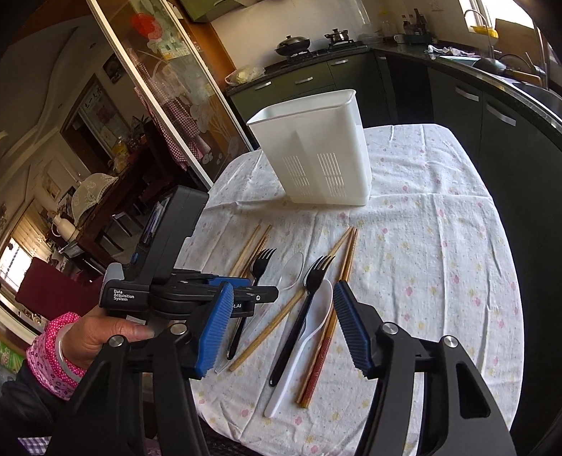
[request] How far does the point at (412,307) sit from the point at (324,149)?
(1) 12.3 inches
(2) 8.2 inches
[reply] 2
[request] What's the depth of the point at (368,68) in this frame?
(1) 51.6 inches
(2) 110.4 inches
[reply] 1
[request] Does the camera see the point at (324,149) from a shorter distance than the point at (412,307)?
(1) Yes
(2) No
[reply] 2
